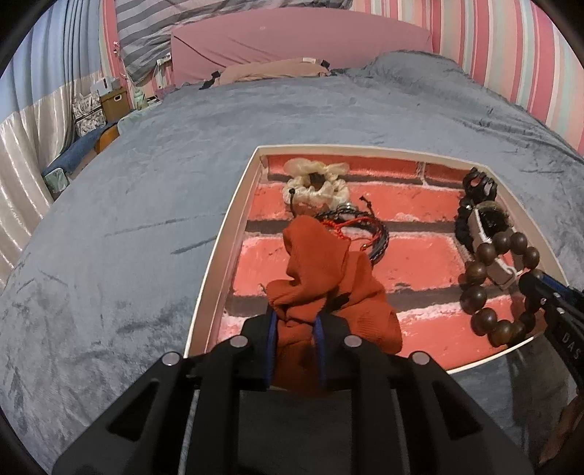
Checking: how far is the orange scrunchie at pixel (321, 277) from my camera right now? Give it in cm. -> Depth: 9.6 cm.
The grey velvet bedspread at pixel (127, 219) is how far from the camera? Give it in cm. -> Around 22.3 cm.
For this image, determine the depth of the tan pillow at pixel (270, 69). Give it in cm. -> Depth: 108.0 cm.
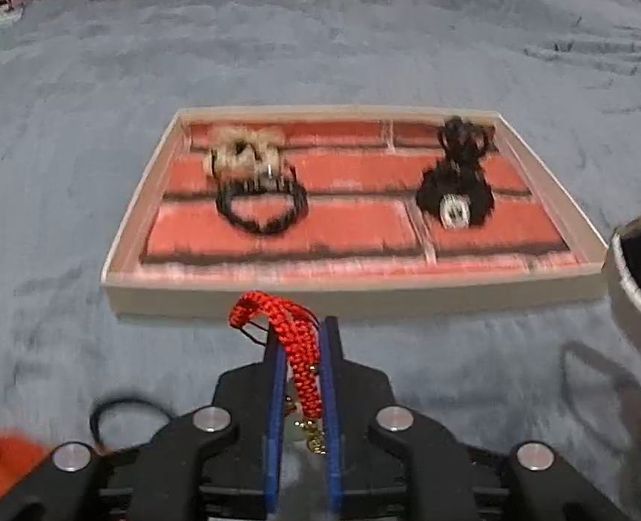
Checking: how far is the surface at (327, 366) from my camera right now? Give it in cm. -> Depth: 9.7 cm.
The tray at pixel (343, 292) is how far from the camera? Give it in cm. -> Around 25.2 cm.
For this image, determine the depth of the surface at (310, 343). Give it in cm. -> Depth: 11.4 cm.
